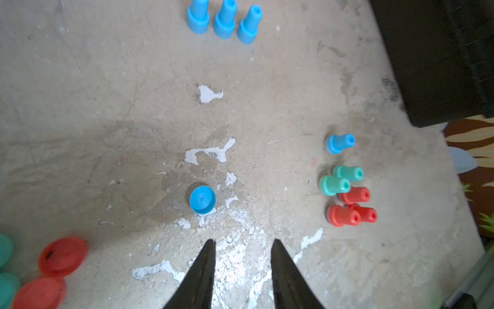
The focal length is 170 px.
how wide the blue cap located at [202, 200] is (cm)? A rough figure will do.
3

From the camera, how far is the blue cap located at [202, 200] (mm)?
179

